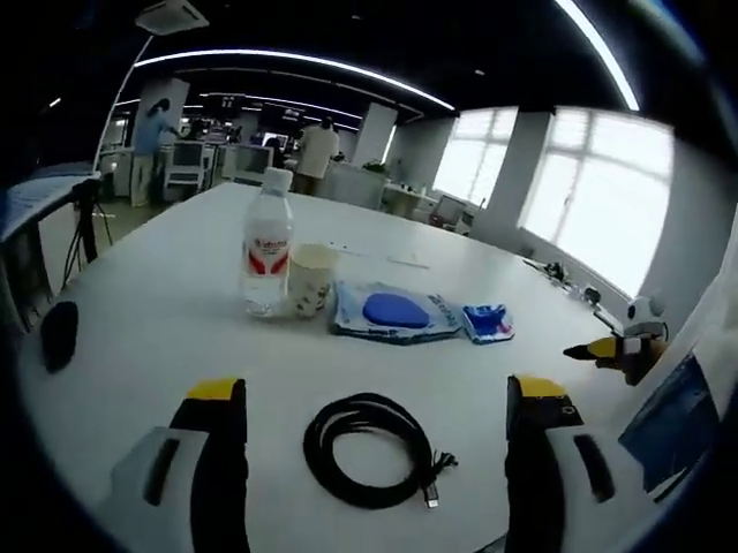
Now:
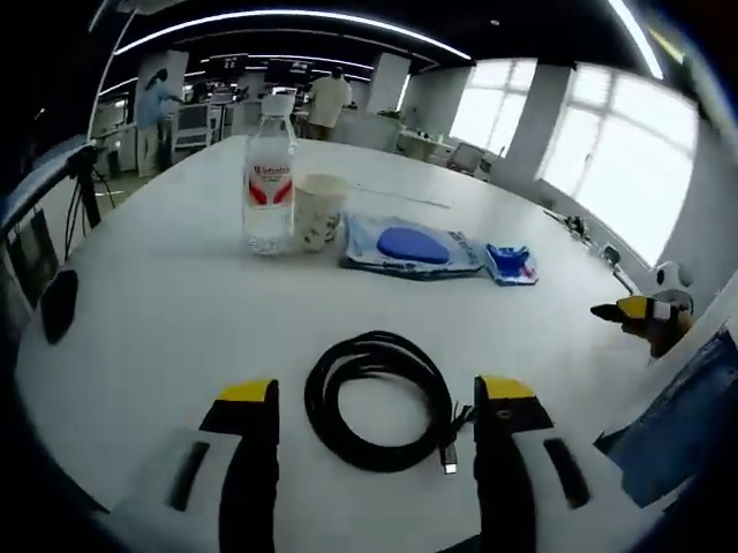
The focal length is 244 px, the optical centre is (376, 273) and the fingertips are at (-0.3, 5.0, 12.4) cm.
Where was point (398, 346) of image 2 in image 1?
[384, 405]
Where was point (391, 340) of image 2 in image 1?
[378, 400]
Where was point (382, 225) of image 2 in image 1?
[367, 291]
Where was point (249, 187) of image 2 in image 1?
[249, 256]
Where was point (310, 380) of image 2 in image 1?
[307, 433]
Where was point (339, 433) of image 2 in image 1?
[334, 476]
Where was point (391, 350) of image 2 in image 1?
[378, 409]
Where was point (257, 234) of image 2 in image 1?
[254, 298]
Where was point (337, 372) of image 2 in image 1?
[330, 427]
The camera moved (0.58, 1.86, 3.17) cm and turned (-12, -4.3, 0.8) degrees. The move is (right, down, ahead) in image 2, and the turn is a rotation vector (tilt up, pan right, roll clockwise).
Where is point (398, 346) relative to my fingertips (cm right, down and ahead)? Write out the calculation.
In image 1: (384, 405)
Lens distortion: small
Without the rotation = (384, 405) rotated by (12, 4.3, -0.8) degrees = (402, 345)
Parallax in x = 402 − 398 = 4 px, too small to triangulate
Depth by eye ≈ 20.3 cm
Right of the camera ≈ 1.9 cm
Down from the camera ≈ 6.3 cm
From the fingertips = (right, down, depth) − fingertips = (1.9, 6.3, 20.3) − (-0.3, 5.0, 12.4) = (2.2, 1.3, 7.9) cm
Is that point where the fingertips would close? no
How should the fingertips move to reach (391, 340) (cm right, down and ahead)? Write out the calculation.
In image 1: (378, 400)
Lens distortion: small
Without the rotation = (378, 400) rotated by (12, 4.3, -0.8) degrees = (397, 341)
Parallax in x = 397 − 391 = 6 px, too small to triangulate
Depth by eye ≈ 19.9 cm
Right of the camera = (x − centre x) × depth / focal length = (391 − 376) × 19.9 / 244 = 1.2 cm
Down from the camera = (y − centre y) × depth / focal length = (340 − 273) × 19.9 / 244 = 5.5 cm
From the fingertips = (right, down, depth) − fingertips = (1.2, 5.5, 19.9) − (-0.3, 5.0, 12.4) = (1.5, 0.5, 7.5) cm
Is that point where the fingertips would close? no
